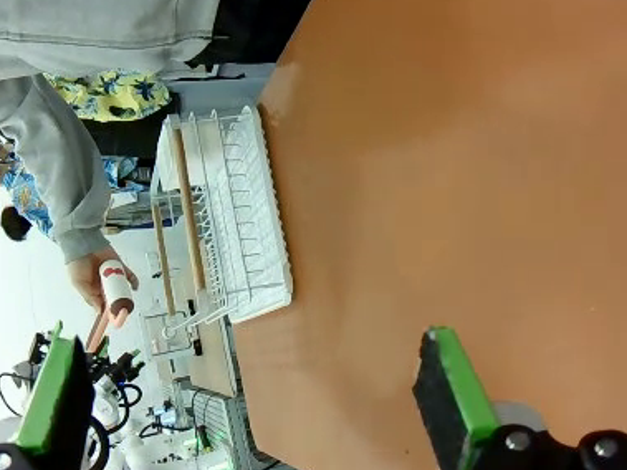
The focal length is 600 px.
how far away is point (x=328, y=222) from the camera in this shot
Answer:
734 mm
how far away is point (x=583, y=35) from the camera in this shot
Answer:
324 mm
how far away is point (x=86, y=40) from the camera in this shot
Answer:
658 mm
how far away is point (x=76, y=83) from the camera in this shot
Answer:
1874 mm
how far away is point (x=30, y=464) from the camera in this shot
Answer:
90 mm
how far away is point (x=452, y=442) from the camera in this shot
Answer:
112 mm
